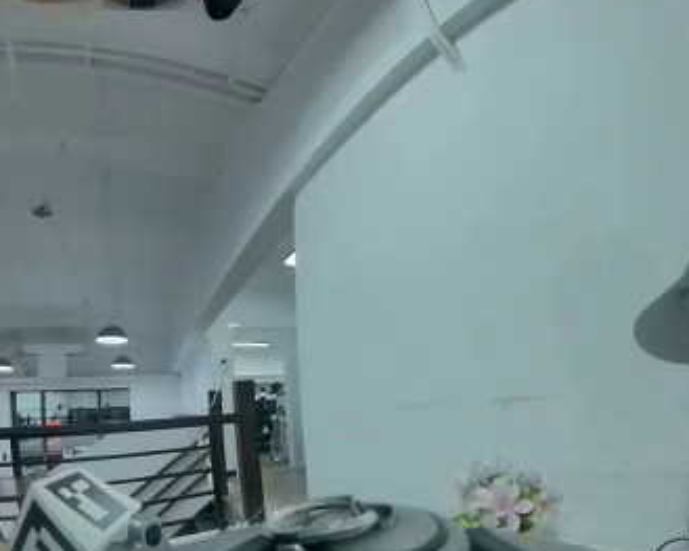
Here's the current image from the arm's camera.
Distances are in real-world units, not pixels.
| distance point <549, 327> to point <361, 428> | 69.5cm |
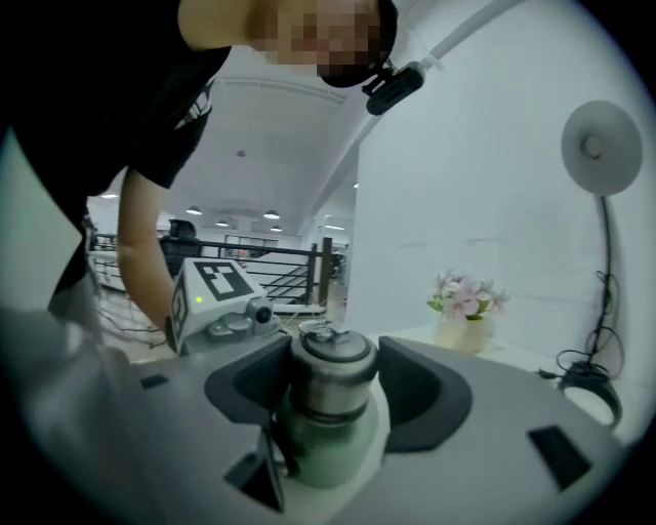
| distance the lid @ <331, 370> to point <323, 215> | 508.0cm |
